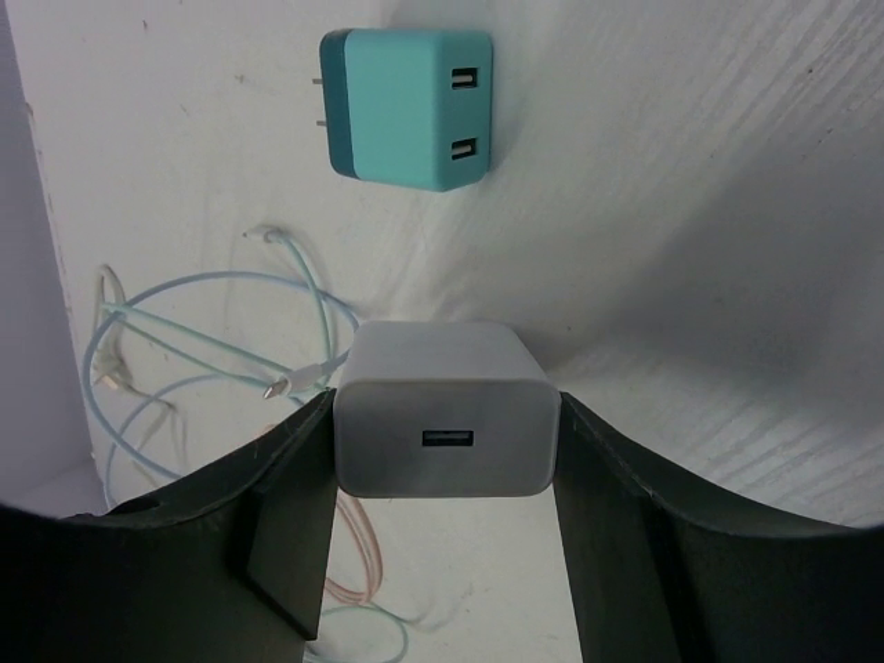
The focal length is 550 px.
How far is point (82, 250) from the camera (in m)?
0.471
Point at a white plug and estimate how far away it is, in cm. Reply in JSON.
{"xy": [446, 439], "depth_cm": 12.5}
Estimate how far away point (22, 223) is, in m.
0.523
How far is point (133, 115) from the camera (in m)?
0.306
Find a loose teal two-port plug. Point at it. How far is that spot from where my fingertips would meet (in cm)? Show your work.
Where the fingertips would meet: at (448, 405), depth ≈ 14.9 cm
Loose teal two-port plug: at (405, 108), depth ≈ 14.2 cm
Forward = object depth - fingertip depth = 14.2 - 14.9 = -0.7 cm
Right of the fingertips ≈ -1.1 cm
Down from the fingertips ≈ -7.9 cm
Total distance = √(forward² + right² + down²) = √((-0.7)² + (-1.1)² + (-7.9)²) = 8.0 cm
